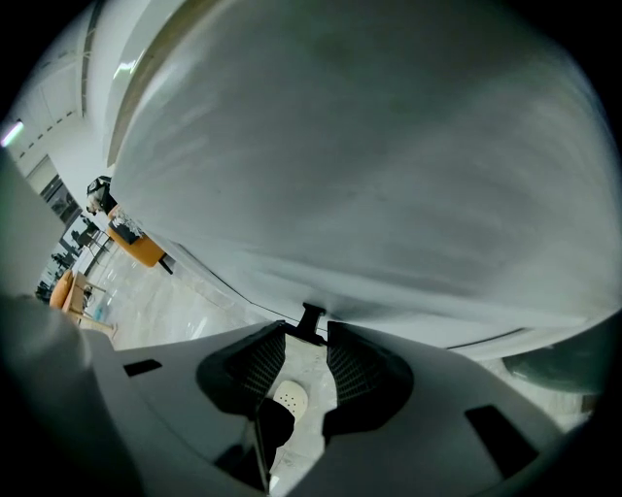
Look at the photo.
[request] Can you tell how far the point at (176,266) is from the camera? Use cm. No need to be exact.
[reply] 91 cm
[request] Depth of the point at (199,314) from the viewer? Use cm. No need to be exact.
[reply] 66 cm
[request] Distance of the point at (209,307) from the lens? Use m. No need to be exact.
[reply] 0.68 m
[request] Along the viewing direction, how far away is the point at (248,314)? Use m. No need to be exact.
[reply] 0.64 m
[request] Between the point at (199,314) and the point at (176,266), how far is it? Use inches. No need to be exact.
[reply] 22 in
